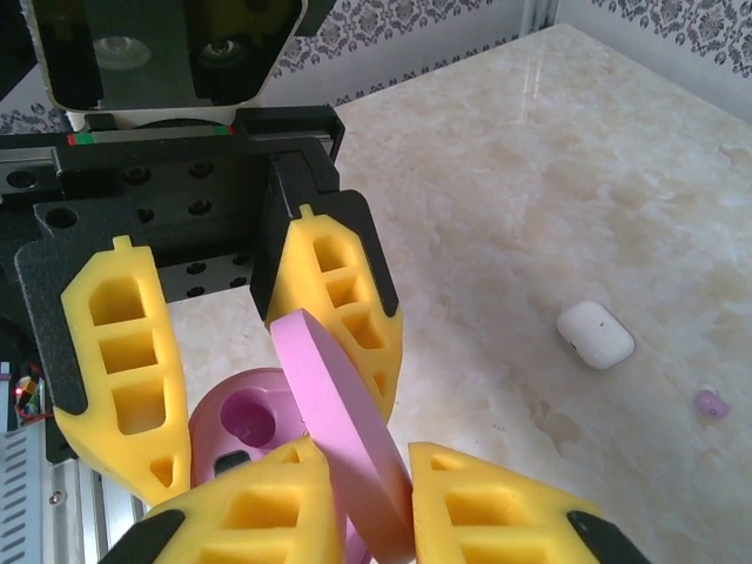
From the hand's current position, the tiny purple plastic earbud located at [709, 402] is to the right.
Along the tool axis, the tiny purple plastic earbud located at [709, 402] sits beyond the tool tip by 0.21 metres.
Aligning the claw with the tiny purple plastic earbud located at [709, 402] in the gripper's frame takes 0.26 metres to the right and 0.16 metres down.
